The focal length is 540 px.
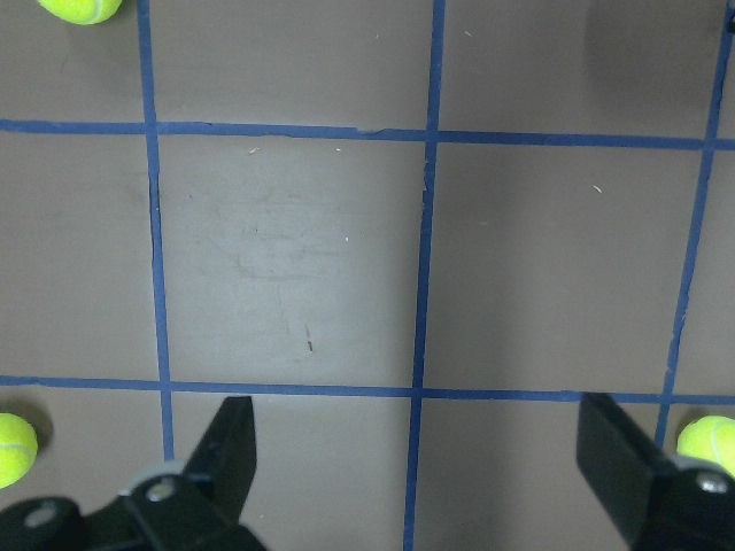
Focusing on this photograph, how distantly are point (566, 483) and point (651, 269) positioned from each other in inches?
8.86

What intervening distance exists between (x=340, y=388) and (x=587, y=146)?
0.31 meters

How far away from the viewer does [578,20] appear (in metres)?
0.43

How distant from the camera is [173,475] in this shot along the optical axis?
105mm

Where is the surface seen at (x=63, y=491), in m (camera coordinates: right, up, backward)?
(-0.311, -0.217, -0.531)

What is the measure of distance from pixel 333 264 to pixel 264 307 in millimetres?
74

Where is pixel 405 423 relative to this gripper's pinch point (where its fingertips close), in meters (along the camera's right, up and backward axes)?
(0.016, -0.104, -0.354)

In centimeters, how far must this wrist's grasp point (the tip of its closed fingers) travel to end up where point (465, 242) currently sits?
32.9

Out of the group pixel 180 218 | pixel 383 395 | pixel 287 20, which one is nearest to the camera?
pixel 287 20

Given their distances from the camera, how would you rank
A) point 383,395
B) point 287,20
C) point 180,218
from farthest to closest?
point 383,395, point 180,218, point 287,20

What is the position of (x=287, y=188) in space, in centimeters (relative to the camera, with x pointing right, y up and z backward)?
(-7.7, 7.3, -46.3)

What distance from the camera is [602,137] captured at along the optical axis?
1.490 ft

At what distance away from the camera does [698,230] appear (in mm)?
472

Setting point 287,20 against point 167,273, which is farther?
point 167,273

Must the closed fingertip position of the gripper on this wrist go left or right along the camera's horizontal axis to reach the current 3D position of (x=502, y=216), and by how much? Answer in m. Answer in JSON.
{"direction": "right", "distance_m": 0.098}

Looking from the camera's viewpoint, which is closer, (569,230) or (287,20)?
(287,20)

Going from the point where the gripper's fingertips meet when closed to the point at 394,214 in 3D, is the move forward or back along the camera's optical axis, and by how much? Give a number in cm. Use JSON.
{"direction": "forward", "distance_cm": 30.9}

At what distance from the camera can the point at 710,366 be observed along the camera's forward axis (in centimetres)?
50.2

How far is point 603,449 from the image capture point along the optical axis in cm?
12.7

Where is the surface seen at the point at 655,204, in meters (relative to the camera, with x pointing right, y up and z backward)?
(0.242, 0.060, -0.467)

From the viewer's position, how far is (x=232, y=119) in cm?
45.0

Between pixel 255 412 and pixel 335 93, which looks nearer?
pixel 335 93

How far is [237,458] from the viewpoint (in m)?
0.13

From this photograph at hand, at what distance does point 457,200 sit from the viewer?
1.528 feet

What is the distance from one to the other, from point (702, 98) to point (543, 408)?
0.997ft

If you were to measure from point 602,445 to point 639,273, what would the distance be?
399 mm

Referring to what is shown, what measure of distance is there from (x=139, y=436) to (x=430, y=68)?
1.416ft
